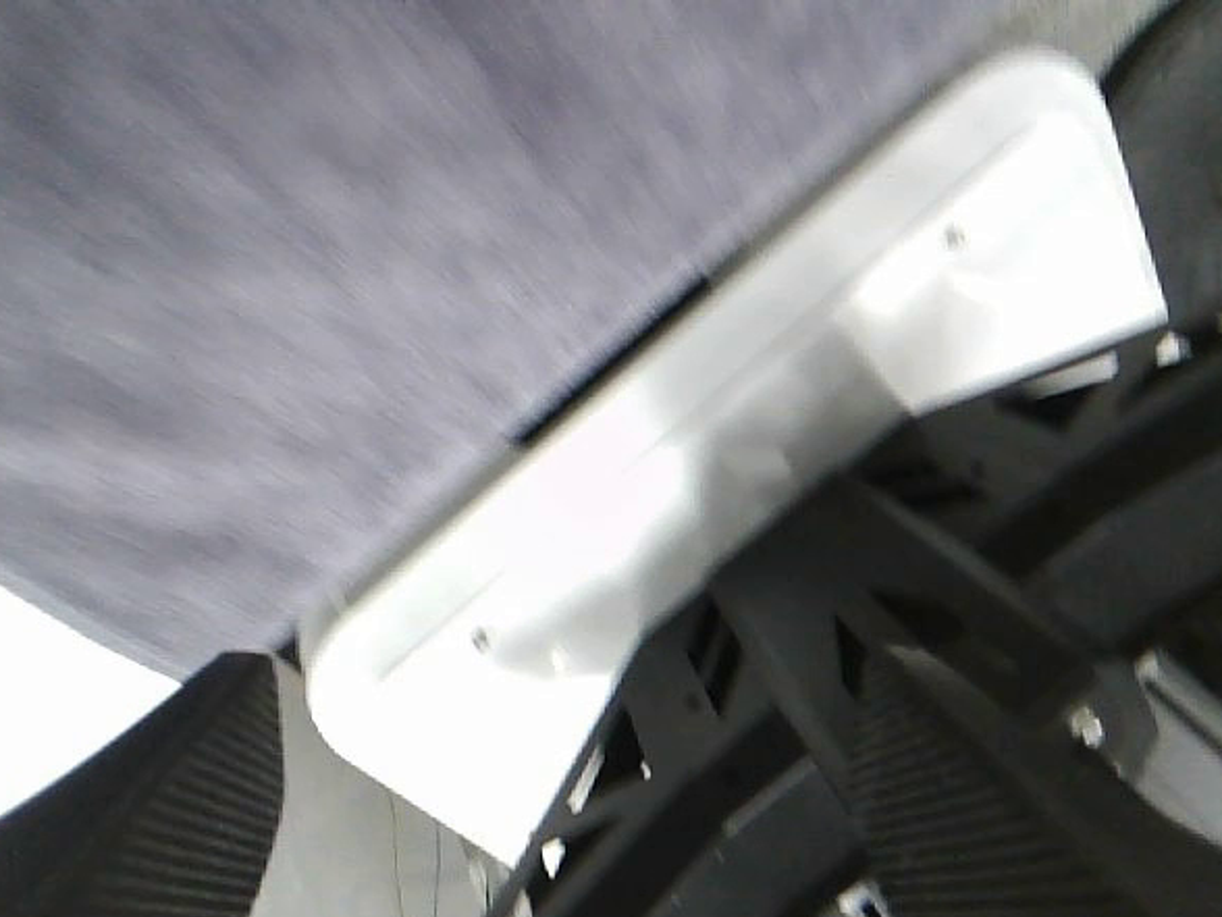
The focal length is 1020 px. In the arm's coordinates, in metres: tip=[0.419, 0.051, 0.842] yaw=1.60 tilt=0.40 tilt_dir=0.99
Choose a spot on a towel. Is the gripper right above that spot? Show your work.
Towel: pixel (325, 250)
Where the gripper would land: (389, 332)
Gap right in the picture ≈ -0.010 m
Gap up in the picture ≈ 0.018 m
Picture right, in the arm's axes = (cos(yaw), sin(yaw)) = (cos(1.60), sin(1.60)) = (-0.029, 1.000)
Picture up, in the arm's axes = (-sin(yaw), cos(yaw)) = (-1.000, -0.029)
Move = gap right * picture right + gap up * picture up = -0.010 * (-0.029, 1.000) + 0.018 * (-1.000, -0.029) = (-0.018, -0.011) m
Goal = tip + move = (0.419, 0.051) + (-0.018, -0.011) = (0.401, 0.040) m
Distance to move = sqrt((-0.018)^2 + (-0.011)^2) = 0.021 m
Lined up (within 0.02 m)? 0.021 >= 0.02, so no
